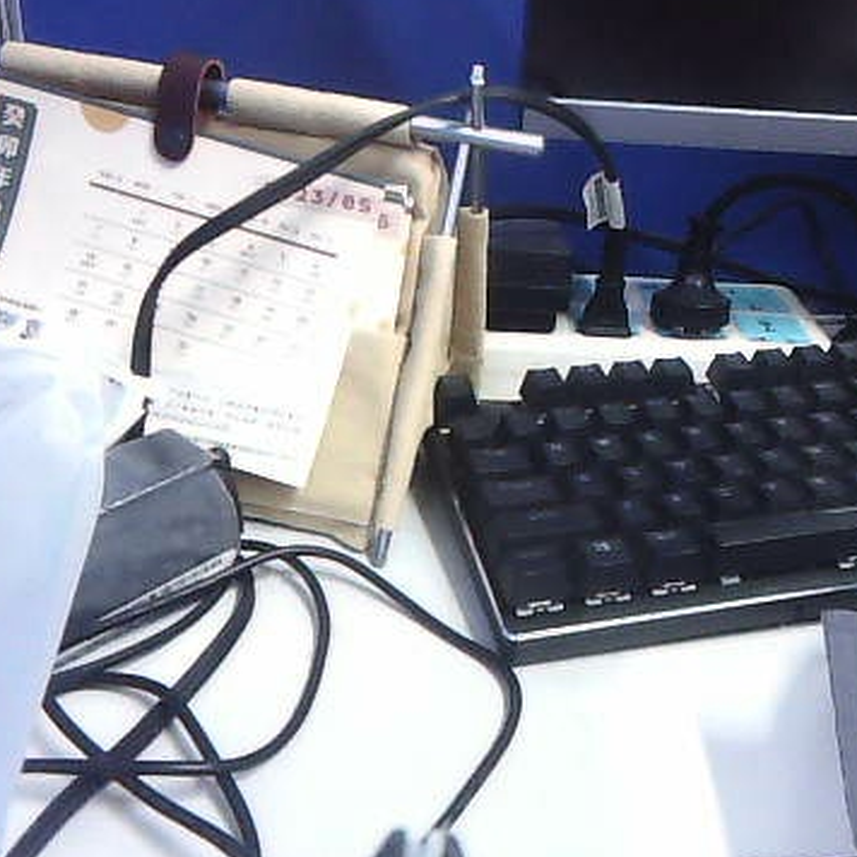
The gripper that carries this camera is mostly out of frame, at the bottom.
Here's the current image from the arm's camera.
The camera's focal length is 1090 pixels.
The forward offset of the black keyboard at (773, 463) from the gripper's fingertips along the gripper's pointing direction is 28.6 centimeters.
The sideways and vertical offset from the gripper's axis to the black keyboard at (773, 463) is 9.9 centimeters right and 13.9 centimeters down.
